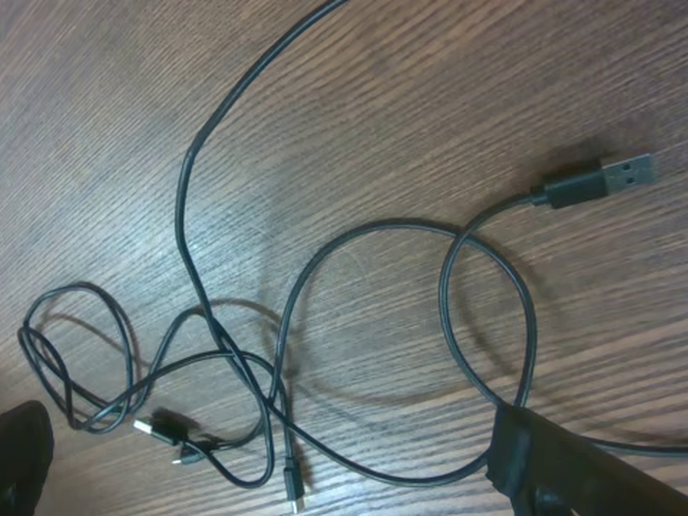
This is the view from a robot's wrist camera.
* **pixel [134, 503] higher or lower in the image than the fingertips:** lower
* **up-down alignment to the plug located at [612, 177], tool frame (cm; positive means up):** 3.4
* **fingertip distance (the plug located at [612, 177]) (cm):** 13.2
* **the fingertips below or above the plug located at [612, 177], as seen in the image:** below
